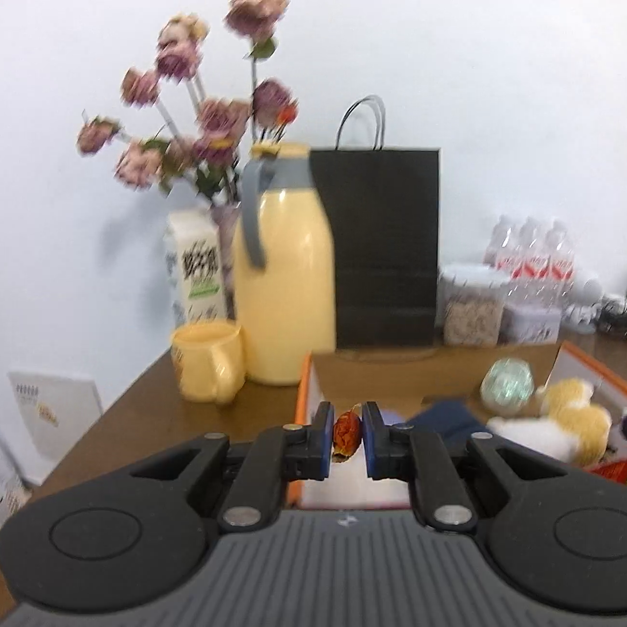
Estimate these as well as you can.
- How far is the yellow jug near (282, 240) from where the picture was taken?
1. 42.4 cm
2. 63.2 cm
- 1
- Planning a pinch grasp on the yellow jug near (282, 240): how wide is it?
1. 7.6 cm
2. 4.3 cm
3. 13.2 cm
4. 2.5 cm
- 3
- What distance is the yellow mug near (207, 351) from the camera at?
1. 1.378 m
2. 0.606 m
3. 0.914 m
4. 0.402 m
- 4
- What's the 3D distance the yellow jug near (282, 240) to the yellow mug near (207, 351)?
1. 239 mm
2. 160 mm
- 2
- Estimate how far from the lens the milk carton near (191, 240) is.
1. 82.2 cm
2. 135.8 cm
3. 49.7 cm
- 3
